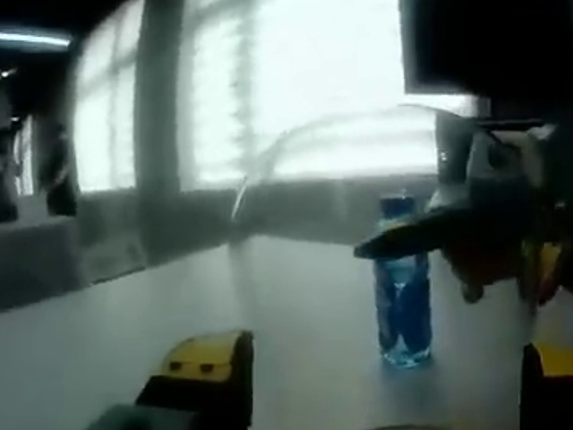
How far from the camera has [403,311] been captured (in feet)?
1.189

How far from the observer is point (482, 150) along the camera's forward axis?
0.829ft

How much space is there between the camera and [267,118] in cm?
170.3

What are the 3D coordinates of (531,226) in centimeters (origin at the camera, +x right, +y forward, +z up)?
(18.8, 21.4, -1.1)

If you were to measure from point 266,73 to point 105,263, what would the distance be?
4.806ft

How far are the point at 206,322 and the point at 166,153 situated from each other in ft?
6.151

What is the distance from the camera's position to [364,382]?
0.377 metres

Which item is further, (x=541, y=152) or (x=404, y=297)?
(x=404, y=297)

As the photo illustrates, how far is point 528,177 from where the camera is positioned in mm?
220

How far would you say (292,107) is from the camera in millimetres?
1610

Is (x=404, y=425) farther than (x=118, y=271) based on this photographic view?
No

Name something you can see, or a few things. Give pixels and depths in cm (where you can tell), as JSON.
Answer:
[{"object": "blue Mizone bottle", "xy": [404, 289], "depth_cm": 36.1}, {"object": "pale table", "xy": [71, 355]}, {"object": "clear dome cover", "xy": [313, 239]}]

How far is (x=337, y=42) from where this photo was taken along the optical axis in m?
1.420

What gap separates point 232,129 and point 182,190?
59.3cm

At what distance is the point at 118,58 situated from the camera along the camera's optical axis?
2.662m

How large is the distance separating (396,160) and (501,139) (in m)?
1.154

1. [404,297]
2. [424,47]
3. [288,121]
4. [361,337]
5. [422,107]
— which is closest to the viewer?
[404,297]

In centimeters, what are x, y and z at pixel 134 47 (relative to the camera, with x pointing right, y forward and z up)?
(-141.1, 247.8, 135.2)
